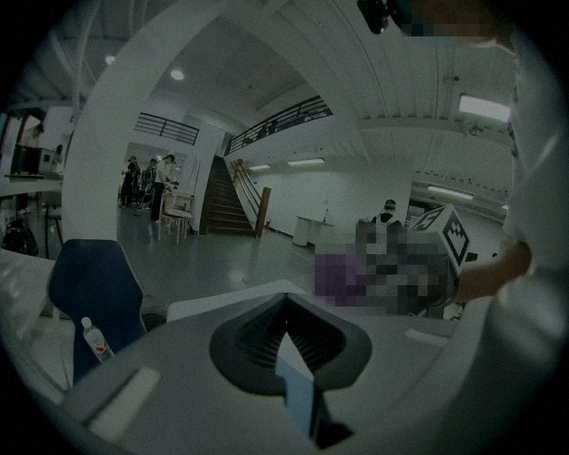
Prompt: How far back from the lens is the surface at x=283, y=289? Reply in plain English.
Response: The surface at x=283, y=289 is at a depth of 0.65 m.

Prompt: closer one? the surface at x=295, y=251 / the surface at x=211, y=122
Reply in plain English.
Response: Measured from the camera, the closer of the surface at x=295, y=251 and the surface at x=211, y=122 is the surface at x=295, y=251.

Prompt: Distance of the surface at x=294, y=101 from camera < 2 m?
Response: nope

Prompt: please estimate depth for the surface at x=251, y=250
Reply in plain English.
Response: The distance from the camera to the surface at x=251, y=250 is 2.33 m.

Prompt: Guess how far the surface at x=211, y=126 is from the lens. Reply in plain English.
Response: The depth of the surface at x=211, y=126 is 4.29 m.

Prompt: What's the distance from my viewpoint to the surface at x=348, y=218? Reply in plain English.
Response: The range from the camera to the surface at x=348, y=218 is 2.93 m.

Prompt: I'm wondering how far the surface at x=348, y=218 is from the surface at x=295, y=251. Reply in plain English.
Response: Measured in 3D, the distance from the surface at x=295, y=251 to the surface at x=348, y=218 is 1.45 m.

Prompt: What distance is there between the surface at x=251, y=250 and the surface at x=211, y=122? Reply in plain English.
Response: The estimated distance from the surface at x=211, y=122 to the surface at x=251, y=250 is 5.79 m.

